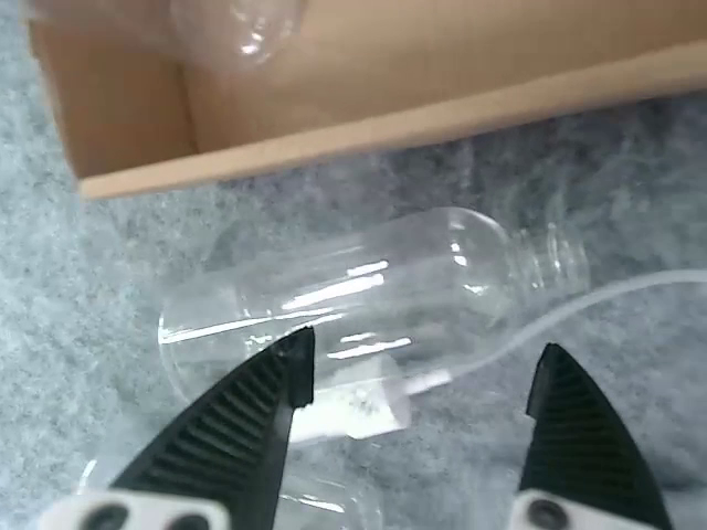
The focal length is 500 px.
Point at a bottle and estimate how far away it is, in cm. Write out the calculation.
Pixel: (409, 298)
Edge pixels: (353, 234), (406, 424)
Size in pixels = sqrt((406 - 353)**2 + (424 - 234)**2) = 197 px
Physical size ~ 6.2 cm
Depth = focal length * physical size / size in pixels = 500 * 6.2 / 197 = 15.7 cm
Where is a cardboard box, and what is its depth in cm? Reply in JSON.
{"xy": [377, 74], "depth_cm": 14.7}
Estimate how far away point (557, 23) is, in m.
0.133
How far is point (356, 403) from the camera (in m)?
0.154
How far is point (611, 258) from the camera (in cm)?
14.1
